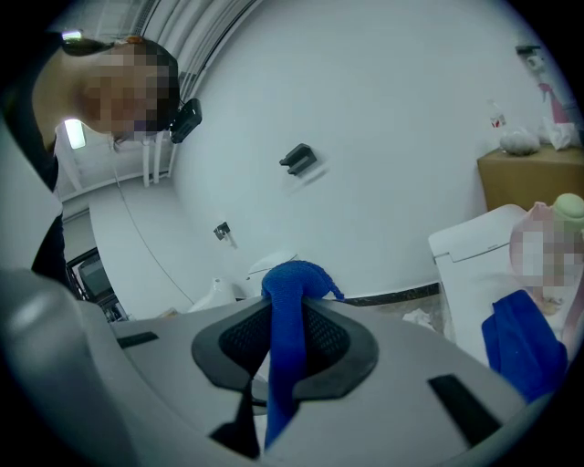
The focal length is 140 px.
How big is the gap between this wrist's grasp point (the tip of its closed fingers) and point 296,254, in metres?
0.703

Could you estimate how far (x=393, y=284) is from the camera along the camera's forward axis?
27.24 inches

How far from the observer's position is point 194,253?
205.3 centimetres

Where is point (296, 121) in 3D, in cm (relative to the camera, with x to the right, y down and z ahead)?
(3.6, -61.5, 67.2)

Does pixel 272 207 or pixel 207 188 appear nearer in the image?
pixel 272 207

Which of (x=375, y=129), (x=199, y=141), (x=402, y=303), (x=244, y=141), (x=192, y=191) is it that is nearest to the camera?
(x=375, y=129)

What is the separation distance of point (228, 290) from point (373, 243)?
5.506ft

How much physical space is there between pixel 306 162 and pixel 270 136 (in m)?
0.336

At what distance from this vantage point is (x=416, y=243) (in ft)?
1.835

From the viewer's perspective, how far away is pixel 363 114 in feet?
1.605

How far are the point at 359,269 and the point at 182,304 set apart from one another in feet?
8.231

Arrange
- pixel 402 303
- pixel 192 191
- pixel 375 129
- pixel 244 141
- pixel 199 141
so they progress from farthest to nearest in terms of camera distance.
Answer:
pixel 192 191
pixel 199 141
pixel 244 141
pixel 402 303
pixel 375 129

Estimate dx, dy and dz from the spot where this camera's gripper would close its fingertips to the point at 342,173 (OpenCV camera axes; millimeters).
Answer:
(279, -340, 552)

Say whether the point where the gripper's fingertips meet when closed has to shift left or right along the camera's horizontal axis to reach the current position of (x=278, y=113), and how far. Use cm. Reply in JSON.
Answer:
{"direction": "left", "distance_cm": 6.1}

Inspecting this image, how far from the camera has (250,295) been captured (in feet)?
5.758

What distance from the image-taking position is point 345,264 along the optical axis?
834 millimetres

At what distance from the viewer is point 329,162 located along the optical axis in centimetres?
67.2

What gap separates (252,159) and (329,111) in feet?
2.003

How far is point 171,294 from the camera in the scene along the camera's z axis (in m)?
1.640

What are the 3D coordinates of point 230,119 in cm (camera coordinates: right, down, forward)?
(-48.4, -90.2, 89.9)

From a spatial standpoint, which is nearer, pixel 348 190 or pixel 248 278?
pixel 348 190

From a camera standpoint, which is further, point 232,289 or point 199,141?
point 232,289

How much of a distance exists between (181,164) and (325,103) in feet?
6.937

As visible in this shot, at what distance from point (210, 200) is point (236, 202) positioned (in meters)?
0.511

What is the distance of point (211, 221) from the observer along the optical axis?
1596 mm

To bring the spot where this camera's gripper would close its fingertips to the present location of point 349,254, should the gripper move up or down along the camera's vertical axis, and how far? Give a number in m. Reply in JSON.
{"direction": "down", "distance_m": 0.102}

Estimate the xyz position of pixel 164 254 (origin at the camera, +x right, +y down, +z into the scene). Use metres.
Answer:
(-1.981, 0.390, 1.731)
